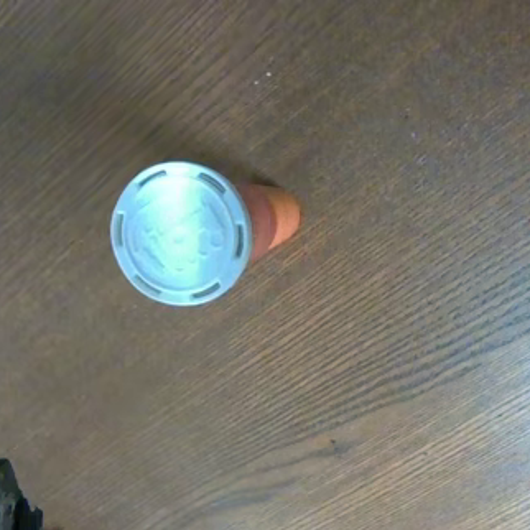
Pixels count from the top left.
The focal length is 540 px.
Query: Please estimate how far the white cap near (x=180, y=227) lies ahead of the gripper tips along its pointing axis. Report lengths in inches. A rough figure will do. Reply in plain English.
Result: The axial distance from the jaws to the white cap near (x=180, y=227) is 2 inches.
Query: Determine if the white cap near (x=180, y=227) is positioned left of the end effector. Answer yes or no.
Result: Yes
